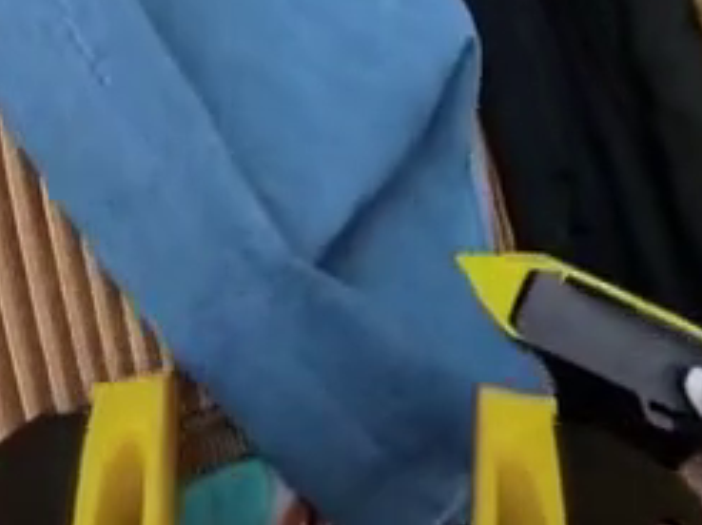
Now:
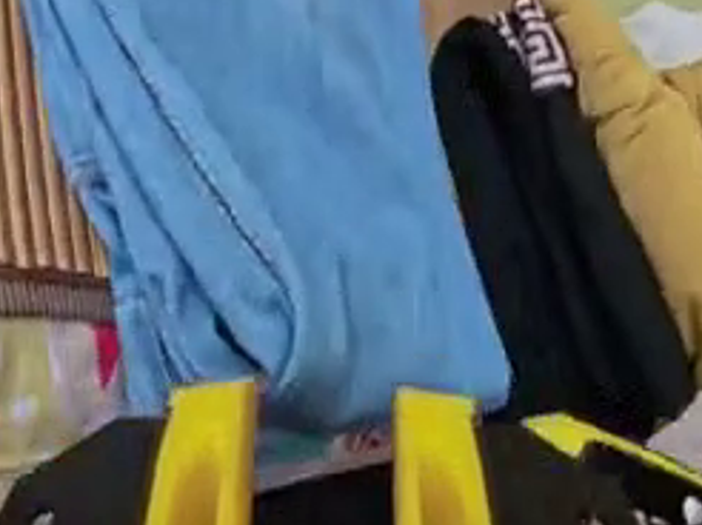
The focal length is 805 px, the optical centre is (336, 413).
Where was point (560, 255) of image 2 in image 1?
[637, 175]
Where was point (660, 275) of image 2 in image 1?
out of view
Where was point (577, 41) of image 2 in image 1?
out of view
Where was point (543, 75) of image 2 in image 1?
out of view
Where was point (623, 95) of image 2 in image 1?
out of view
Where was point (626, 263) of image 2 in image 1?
out of view
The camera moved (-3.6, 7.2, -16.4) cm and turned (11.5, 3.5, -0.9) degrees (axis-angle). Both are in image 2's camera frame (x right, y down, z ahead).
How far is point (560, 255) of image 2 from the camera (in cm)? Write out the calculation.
In image 1: (637, 175)
Lens distortion: too large to triangulate
Depth: about 52.6 cm
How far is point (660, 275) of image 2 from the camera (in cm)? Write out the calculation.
In image 1: out of view, so can't triangulate
Depth: about 51.8 cm
